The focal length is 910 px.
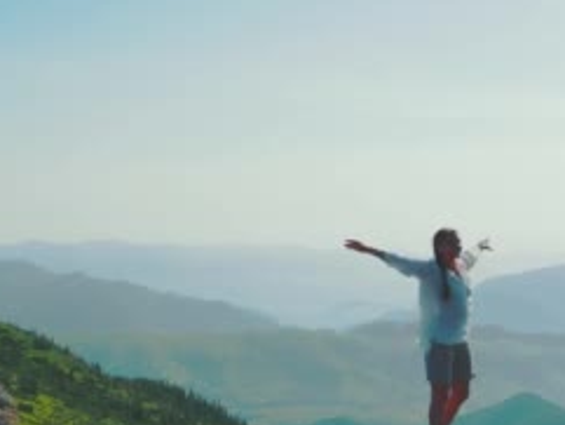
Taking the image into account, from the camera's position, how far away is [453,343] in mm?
16870

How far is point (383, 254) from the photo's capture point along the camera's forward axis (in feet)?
55.2

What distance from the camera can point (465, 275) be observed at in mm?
16776

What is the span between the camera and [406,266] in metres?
17.2

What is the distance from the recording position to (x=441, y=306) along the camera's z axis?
16842mm
